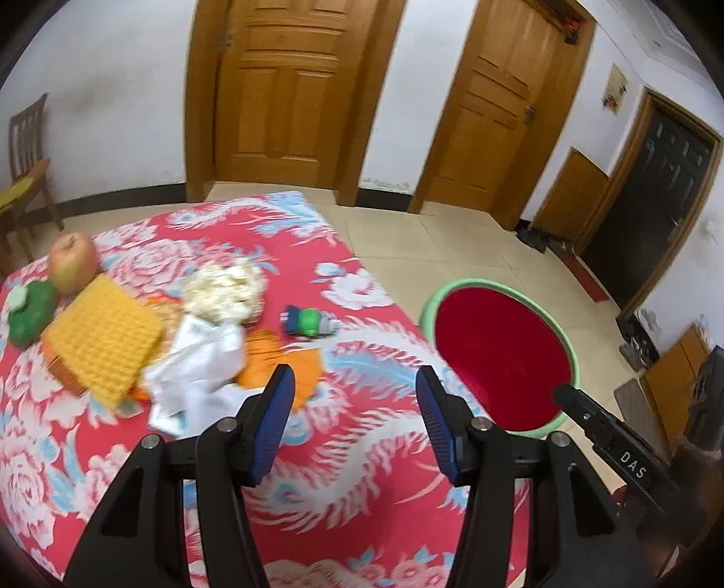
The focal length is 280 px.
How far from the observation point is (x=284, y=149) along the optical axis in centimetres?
145.5

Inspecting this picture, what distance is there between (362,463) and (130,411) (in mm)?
182

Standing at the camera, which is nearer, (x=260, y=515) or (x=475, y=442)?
(x=475, y=442)

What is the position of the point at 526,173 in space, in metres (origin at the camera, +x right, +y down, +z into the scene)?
(1.258, -0.941, 1.655)

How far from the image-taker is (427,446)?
186mm

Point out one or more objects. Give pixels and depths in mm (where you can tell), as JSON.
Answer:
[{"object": "white crumpled wrapper", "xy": [198, 367], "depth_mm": 138}, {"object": "apple", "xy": [73, 262]}, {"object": "yellow waffle sponge", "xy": [102, 339]}]

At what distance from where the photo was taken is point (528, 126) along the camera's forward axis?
1490 mm

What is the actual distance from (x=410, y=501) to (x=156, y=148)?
168.3cm

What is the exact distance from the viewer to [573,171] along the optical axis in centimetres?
153.5

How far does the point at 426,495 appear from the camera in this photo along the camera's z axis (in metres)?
0.158

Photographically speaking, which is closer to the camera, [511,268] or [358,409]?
[358,409]

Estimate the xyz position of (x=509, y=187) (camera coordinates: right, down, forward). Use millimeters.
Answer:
(1187, -876, 1830)

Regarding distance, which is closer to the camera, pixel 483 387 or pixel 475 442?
pixel 475 442

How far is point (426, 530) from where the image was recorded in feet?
0.453

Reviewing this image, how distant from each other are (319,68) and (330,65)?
59 mm

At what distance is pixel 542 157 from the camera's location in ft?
4.852

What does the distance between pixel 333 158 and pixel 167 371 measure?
167.9 centimetres

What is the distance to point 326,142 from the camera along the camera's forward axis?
1.463 meters
